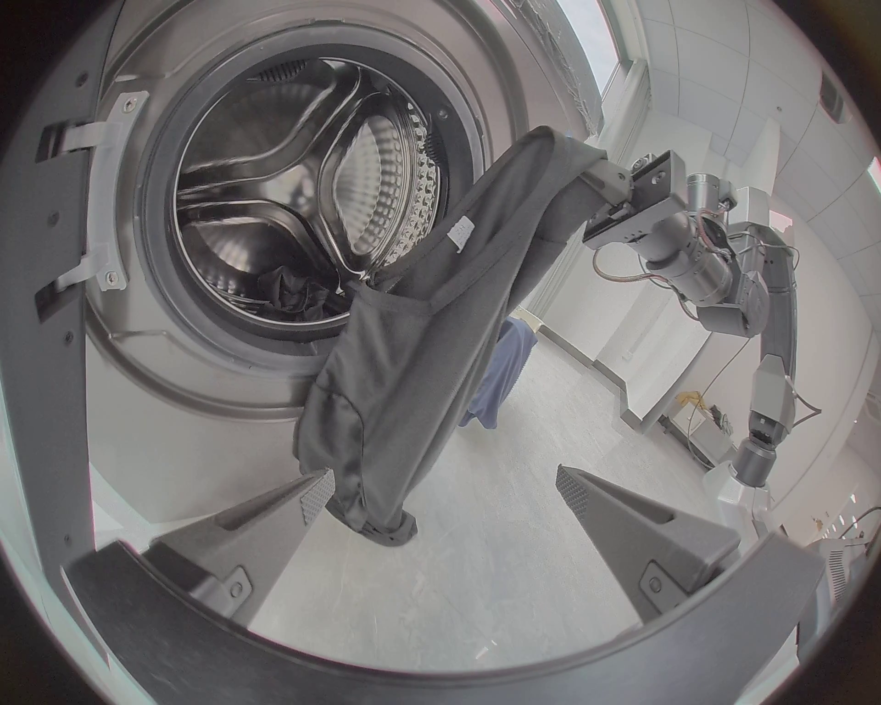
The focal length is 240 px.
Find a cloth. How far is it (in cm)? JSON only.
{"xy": [426, 358], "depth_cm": 18.0}
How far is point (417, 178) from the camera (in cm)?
43.6
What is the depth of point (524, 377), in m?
1.274
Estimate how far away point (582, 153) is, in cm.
11.5
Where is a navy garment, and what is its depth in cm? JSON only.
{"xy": [515, 344], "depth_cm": 60.4}
